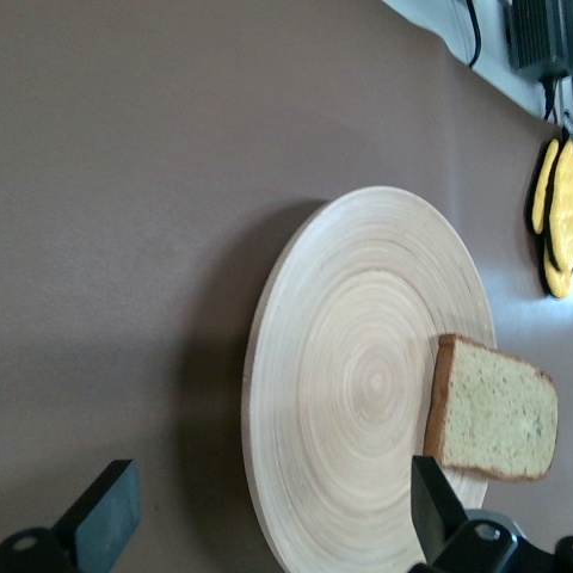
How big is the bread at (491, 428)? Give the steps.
True span ≈ 10.8 cm
Edge pixels: (484, 473), (503, 354)
Span in the image = sqrt((503 - 484)^2 + (473 - 354)^2) = 121 px
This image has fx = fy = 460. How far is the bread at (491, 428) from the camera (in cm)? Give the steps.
Distance = focal length * true span / span in the image = 460 * 10.8 / 121 = 41.1 cm
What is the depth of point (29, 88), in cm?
21.8
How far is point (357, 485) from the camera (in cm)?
34.0
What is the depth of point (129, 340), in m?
0.244
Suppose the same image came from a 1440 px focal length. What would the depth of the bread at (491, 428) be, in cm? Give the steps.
Distance = focal length * true span / span in the image = 1440 * 10.8 / 121 = 128.5 cm
